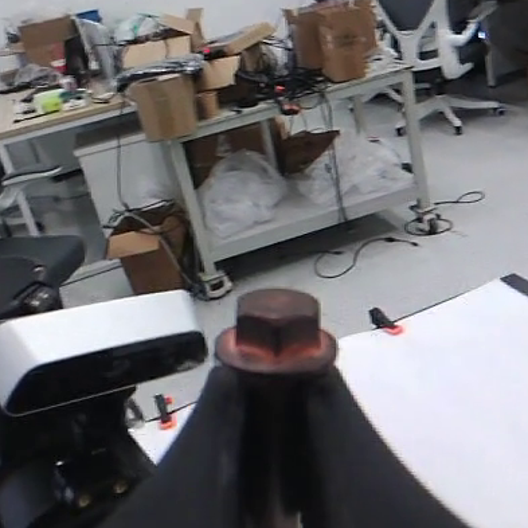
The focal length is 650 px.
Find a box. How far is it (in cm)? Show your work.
Location: (163, 98)
Opposite edges: (158, 76), (174, 137)
Size in pixels = sqrt((174 - 158)^2 + (137 - 76)^2) = 63 px
True size: about 20.8 cm
Depth = focal length * true size / size in pixels = 650 * 20.8 / 63 = 214.6 cm
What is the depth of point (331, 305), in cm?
226.1
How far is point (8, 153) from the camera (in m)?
2.84
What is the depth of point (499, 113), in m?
3.80
